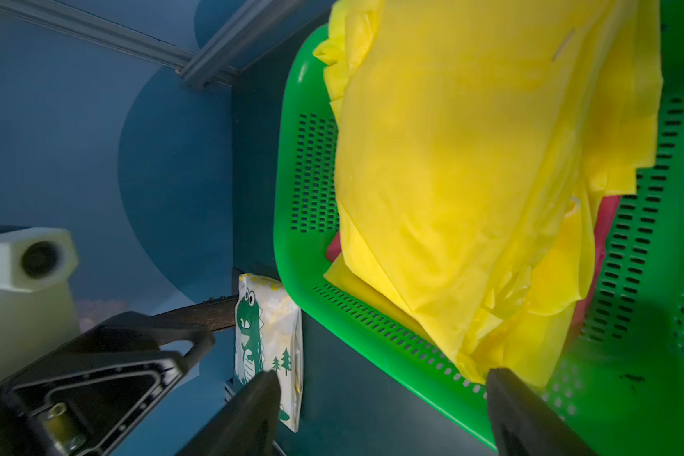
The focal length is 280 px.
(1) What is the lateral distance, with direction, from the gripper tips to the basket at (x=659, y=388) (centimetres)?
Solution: 16.3 to the right
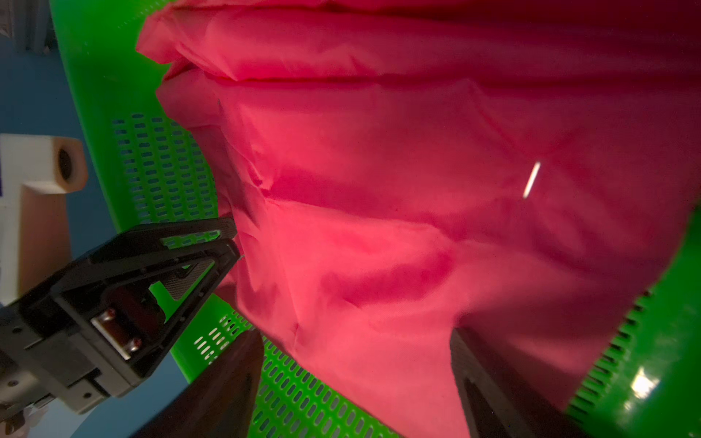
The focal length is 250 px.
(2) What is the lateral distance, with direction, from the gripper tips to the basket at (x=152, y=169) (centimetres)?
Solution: 16.4 to the left
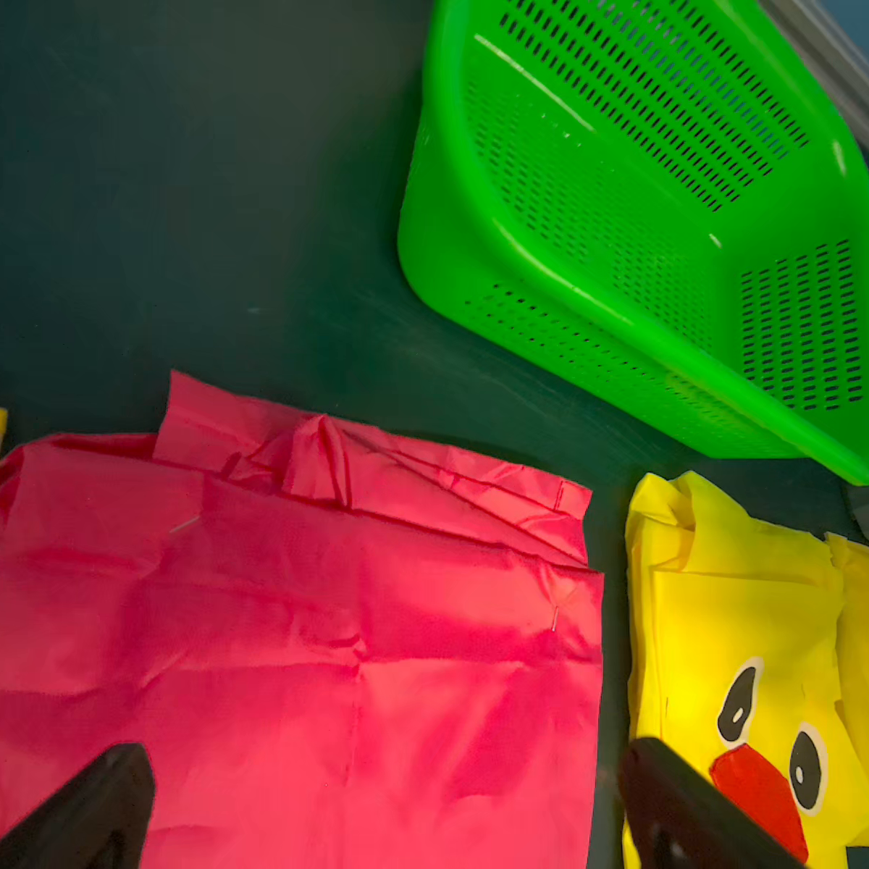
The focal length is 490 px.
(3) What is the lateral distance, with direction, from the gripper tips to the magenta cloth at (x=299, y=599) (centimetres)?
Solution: 3.6 to the left
